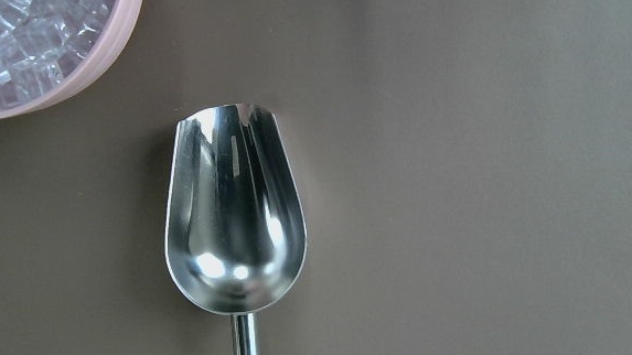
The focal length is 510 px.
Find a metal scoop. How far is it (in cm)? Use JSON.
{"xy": [236, 230], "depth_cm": 36.3}
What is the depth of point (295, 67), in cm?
36.7
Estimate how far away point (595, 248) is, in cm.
35.7
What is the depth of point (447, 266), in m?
0.370
